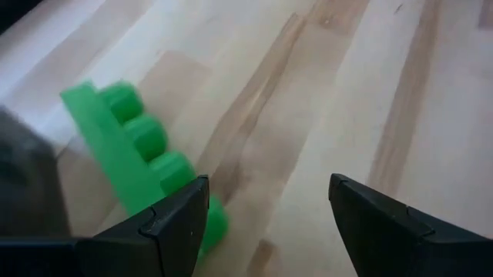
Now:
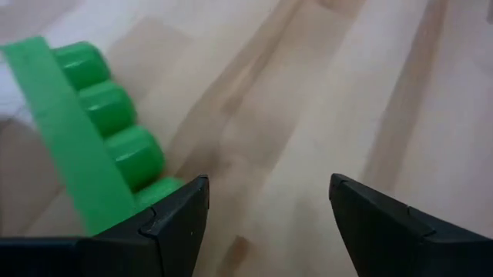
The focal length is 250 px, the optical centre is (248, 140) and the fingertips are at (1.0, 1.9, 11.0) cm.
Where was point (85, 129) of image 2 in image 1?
[131, 156]
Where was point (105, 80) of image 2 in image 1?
[141, 113]
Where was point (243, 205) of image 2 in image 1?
[264, 213]
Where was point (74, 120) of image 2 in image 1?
[122, 149]
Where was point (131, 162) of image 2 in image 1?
[170, 181]
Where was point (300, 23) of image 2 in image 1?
[304, 45]
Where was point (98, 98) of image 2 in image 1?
[138, 129]
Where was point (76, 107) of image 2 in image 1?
[123, 139]
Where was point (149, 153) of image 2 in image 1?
[184, 173]
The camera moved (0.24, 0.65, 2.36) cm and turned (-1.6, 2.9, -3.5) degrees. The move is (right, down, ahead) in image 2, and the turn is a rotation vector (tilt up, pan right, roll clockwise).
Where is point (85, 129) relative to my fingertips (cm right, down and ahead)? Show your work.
In image 1: (131, 156)
Lens distortion: small
Without the rotation = (131, 156) rotated by (1.6, -2.9, 3.5) degrees = (115, 142)
Shift in x = 115 − 85 = 30 px
Pixels from centre = 115 − 248 = -133 px
Depth = (focal length × move right − pixels from centre × move ahead) / shift = (250 × 0.24 − (-133) × 2.36) / 30 = (60 − (-313.88)) / 30 = 373.88 / 30 = 12.5 cm
Right of the camera ≈ -8.3 cm
Down from the camera ≈ -0.6 cm
Offset = (right, down, depth) − fingertips = (-8.3, -0.6, 12.5) − (1.0, 1.9, 11.0) = (-9.3, -2.5, 1.5) cm
Between the fingers? no
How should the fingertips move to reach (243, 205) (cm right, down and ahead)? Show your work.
In image 1: (264, 213)
Lens distortion: small
Without the rotation = (264, 213) rotated by (1.6, -2.9, 3.5) degrees = (247, 206)
Shift in x = 247 − 243 = 4 px, too small to triangulate
Depth by eye ≈ 14.2 cm
Right of the camera = (x − centre x) × depth / focal length = (243 − 248) × 14.2 / 250 = -0.3 cm
Down from the camera = (y − centre y) × depth / focal length = (205 − 140) × 14.2 / 250 = 3.7 cm
Offset = (right, down, depth) − fingertips = (-0.3, 3.7, 14.2) − (1.0, 1.9, 11.0) = (-1.3, 1.8, 3.2) cm
Between the fingers? no
